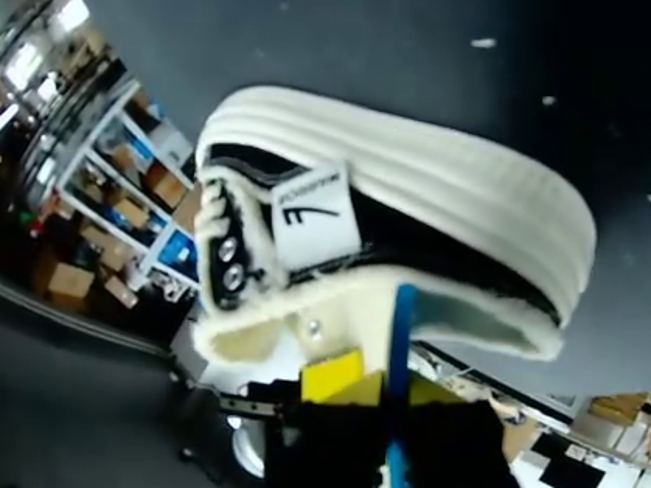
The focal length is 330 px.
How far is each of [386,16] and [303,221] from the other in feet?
0.249

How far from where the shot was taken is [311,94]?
0.143 metres

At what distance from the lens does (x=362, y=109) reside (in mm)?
128

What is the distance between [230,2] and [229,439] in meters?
4.330

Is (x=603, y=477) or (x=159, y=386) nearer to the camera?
(x=603, y=477)

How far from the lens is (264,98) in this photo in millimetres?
159

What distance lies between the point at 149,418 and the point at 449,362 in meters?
3.830

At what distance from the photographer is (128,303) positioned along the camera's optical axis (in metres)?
2.802

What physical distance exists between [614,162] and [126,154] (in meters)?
2.881

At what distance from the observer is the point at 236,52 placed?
149 millimetres

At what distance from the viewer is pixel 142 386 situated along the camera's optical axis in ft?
11.399

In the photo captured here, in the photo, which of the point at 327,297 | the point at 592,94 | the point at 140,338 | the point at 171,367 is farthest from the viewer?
the point at 171,367

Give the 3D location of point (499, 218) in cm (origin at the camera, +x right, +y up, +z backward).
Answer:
(5.1, 0.8, -8.7)

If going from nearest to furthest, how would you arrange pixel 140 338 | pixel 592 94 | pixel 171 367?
pixel 592 94, pixel 140 338, pixel 171 367

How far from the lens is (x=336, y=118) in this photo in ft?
0.434

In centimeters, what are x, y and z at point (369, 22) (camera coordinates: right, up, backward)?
(1.0, 6.9, -8.4)

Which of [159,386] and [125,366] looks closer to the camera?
[125,366]

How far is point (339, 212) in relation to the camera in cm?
11.3

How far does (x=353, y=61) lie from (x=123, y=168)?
2.836m

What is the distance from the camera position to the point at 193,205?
240.2 centimetres

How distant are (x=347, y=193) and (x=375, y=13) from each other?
62mm

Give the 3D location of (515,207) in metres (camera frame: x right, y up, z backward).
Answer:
(0.057, 0.011, -0.086)

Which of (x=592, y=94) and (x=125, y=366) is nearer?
(x=592, y=94)
